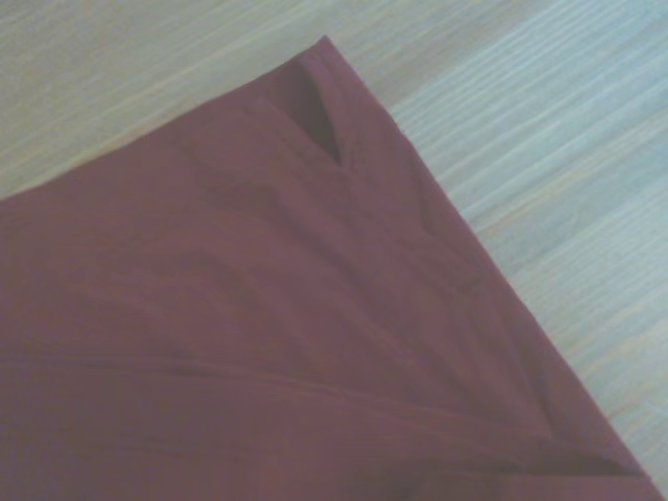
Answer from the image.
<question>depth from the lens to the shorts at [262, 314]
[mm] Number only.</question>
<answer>183</answer>
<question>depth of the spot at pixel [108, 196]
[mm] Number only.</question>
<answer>186</answer>
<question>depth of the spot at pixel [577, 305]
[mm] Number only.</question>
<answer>185</answer>
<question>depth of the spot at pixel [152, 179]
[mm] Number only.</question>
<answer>187</answer>
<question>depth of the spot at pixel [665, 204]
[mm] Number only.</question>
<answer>189</answer>
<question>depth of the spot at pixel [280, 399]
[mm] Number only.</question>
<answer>179</answer>
